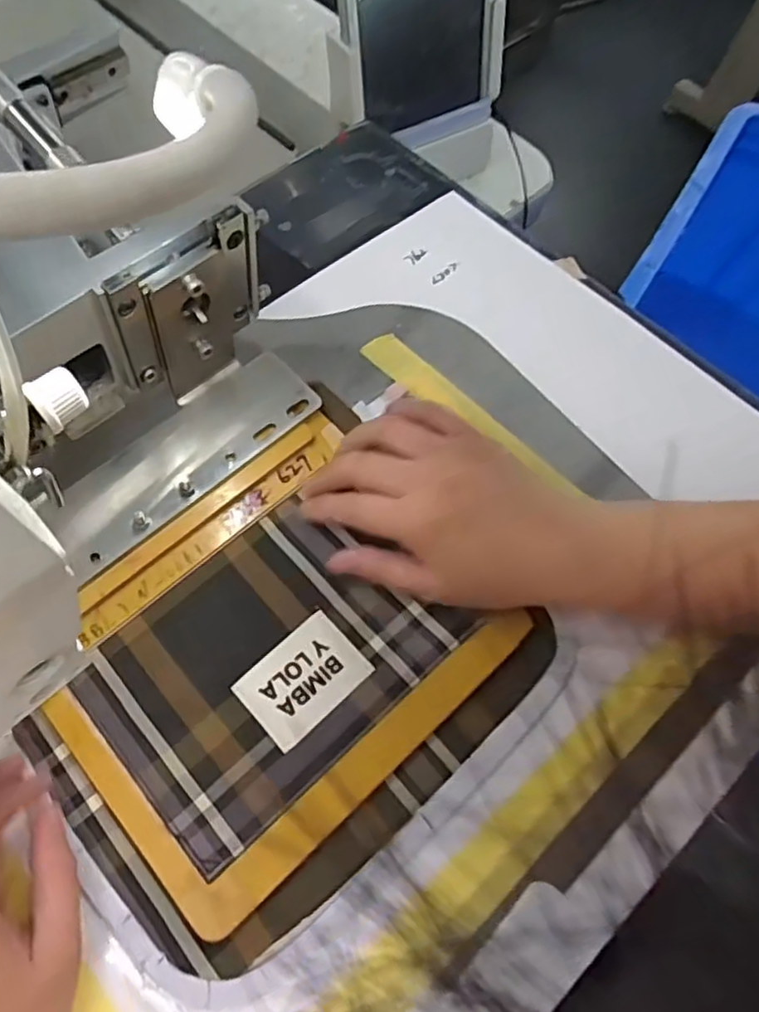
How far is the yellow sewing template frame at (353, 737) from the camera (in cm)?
32.9
